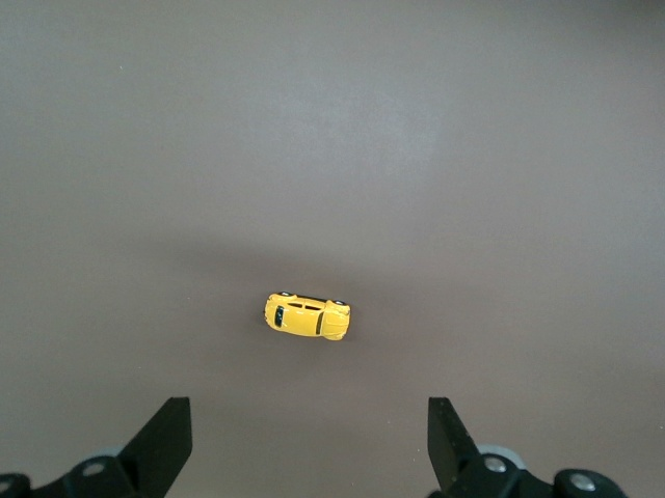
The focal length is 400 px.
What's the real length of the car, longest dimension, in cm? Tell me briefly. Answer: That's around 10.6 cm.
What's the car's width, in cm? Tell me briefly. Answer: 4.6 cm or so.
